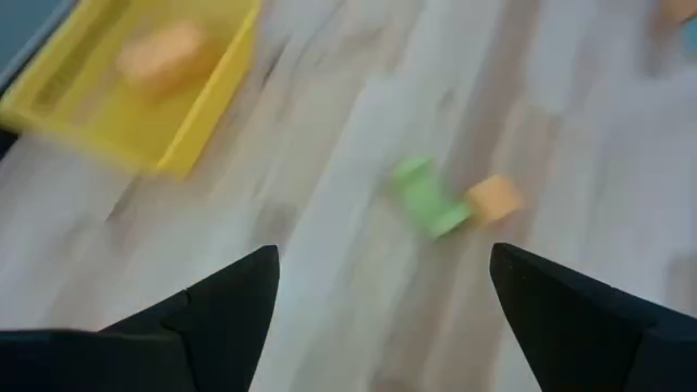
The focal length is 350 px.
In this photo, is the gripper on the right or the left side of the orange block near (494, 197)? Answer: left
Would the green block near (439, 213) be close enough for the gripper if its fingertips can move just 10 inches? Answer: Yes
